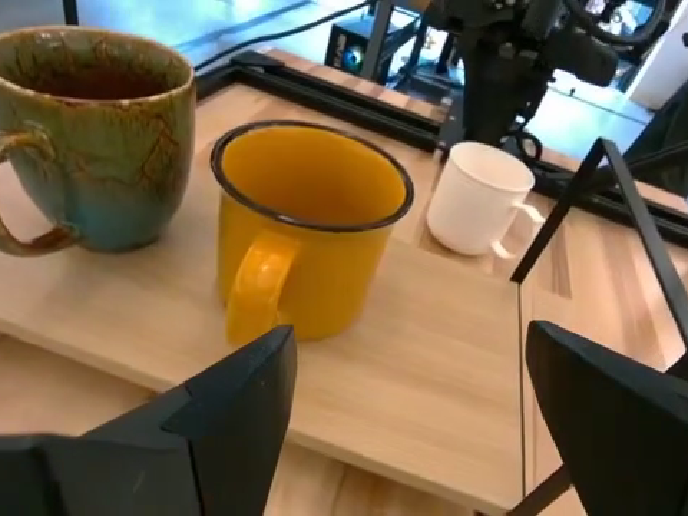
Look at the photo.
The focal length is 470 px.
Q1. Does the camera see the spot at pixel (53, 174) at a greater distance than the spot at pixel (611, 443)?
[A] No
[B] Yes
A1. B

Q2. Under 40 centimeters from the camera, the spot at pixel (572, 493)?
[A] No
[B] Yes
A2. B

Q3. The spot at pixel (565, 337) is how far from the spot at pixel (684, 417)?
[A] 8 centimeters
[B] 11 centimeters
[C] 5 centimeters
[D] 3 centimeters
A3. D

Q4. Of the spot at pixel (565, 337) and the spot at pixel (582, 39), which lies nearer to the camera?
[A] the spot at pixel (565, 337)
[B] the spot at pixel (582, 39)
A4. A

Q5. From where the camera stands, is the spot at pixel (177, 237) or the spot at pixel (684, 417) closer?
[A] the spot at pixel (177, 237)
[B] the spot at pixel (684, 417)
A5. B

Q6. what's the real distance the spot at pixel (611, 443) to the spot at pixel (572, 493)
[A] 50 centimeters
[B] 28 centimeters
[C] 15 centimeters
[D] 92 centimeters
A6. B

